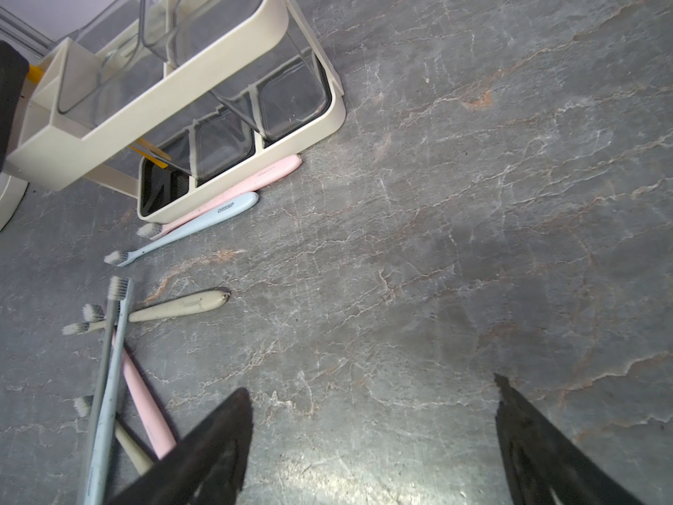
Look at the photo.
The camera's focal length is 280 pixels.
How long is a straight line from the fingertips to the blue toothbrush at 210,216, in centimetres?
23.6 cm
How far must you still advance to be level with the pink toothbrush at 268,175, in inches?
7.3 in
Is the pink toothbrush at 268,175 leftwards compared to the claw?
yes
